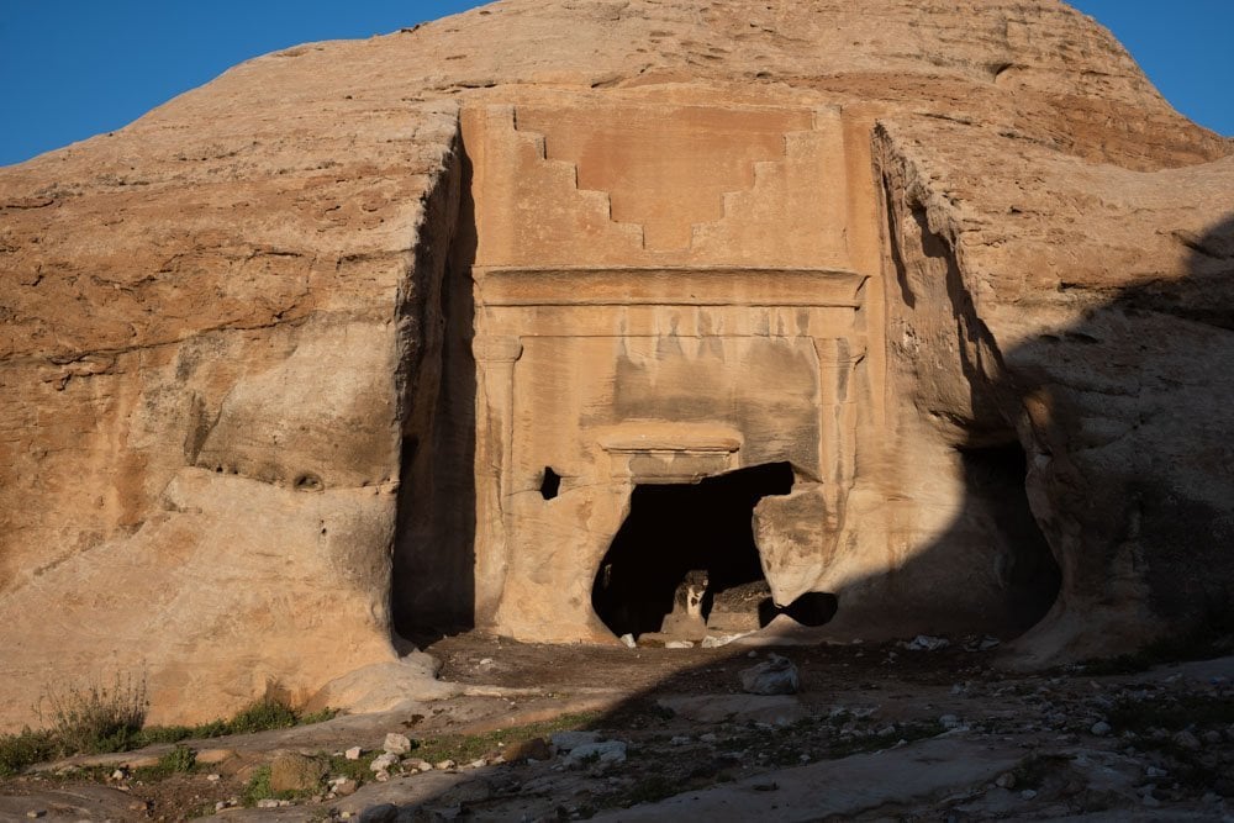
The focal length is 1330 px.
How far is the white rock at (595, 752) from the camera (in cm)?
658.2
